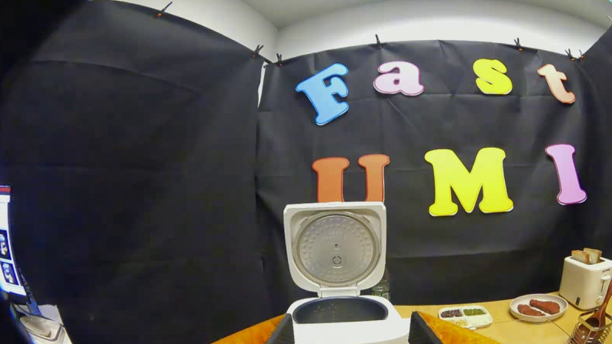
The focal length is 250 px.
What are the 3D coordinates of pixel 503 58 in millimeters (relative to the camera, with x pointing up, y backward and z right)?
(749, -844, 952)

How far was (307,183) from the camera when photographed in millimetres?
1068

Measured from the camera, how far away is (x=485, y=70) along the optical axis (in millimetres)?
876

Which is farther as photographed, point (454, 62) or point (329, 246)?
point (454, 62)

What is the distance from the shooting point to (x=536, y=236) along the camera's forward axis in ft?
1.994

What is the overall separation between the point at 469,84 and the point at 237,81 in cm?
110.0

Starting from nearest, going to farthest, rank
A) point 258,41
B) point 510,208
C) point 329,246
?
point 329,246 → point 510,208 → point 258,41

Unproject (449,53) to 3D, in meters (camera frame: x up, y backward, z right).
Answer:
(0.733, -0.967, 0.667)

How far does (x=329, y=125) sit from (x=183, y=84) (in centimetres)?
69.5

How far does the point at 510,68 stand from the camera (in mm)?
820

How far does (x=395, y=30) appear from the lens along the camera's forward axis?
119.7 cm

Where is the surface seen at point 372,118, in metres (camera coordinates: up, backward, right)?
(0.281, -1.052, 0.288)

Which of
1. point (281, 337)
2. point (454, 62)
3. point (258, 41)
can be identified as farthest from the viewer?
point (258, 41)

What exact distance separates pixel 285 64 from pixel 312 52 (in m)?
0.183

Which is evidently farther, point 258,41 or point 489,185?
point 258,41

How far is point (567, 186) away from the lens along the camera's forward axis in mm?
573

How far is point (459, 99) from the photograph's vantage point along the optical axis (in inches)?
35.91

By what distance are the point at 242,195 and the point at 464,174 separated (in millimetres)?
930

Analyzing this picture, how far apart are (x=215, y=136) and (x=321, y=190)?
0.527 metres

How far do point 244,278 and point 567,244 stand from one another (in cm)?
140.7

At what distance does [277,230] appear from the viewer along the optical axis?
1038mm

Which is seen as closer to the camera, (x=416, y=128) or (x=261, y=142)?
(x=416, y=128)

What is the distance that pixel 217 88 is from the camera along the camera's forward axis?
1.021 meters
